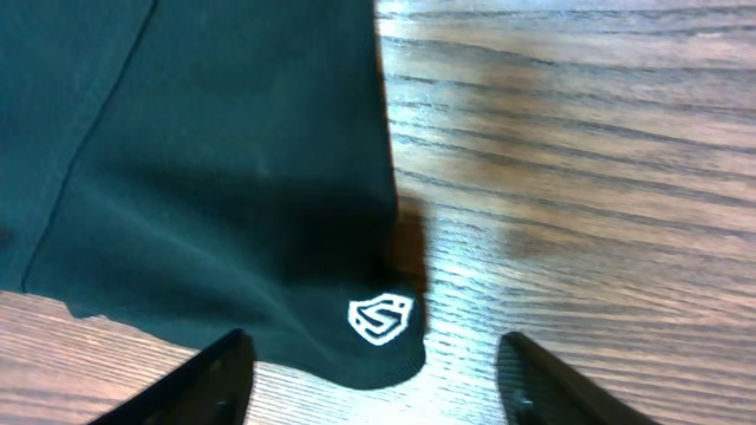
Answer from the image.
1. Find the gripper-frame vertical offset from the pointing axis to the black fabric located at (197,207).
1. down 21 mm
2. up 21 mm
2.
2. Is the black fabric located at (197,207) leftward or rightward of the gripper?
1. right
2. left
2.
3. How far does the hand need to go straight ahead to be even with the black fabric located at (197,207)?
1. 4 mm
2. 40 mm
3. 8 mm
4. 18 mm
2.
